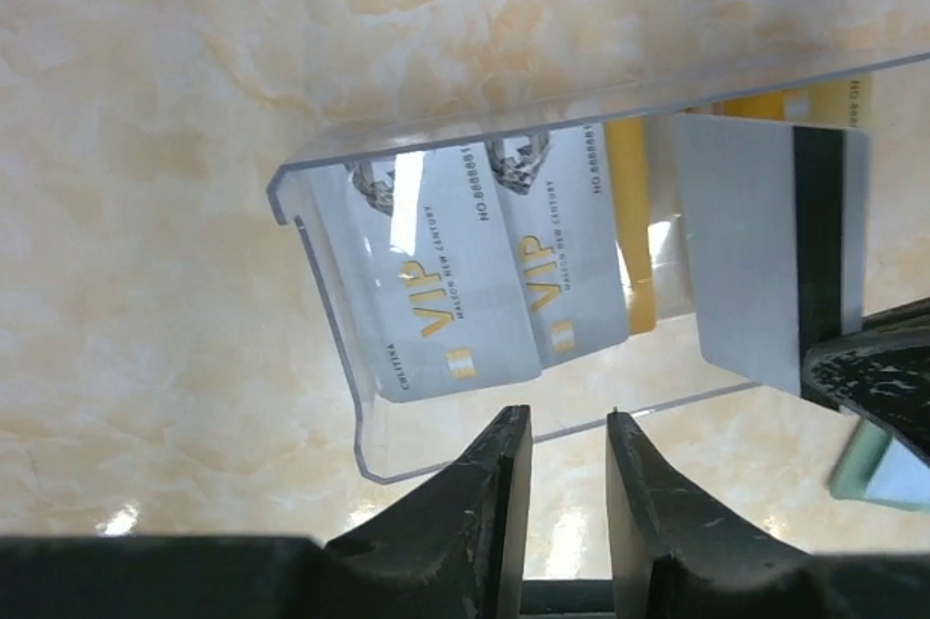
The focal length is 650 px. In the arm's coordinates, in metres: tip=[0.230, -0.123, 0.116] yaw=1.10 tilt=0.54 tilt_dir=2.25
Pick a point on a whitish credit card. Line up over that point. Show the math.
Whitish credit card: at (412, 216)
Where the gripper would land: (509, 318)
Error right in the image ≈ -0.028 m
Error up in the image ≈ 0.035 m
Image right, in the arm's axes = (cos(yaw), sin(yaw)) = (cos(1.10), sin(1.10)) = (0.454, 0.891)
Image up, in the arm's axes = (-sin(yaw), cos(yaw)) = (-0.891, 0.454)
Move = error right × image right + error up × image up = -0.028 × (0.454, 0.891) + 0.035 × (-0.891, 0.454) = (-0.044, -0.009) m
Target = tip + move = (0.230, -0.123) + (-0.044, -0.009) = (0.186, -0.132) m
Distance to move = √((-0.044)² + (-0.009)²) = 0.045 m
Lined up already (within 0.02 m)? 0.045 ≥ 0.02, so no
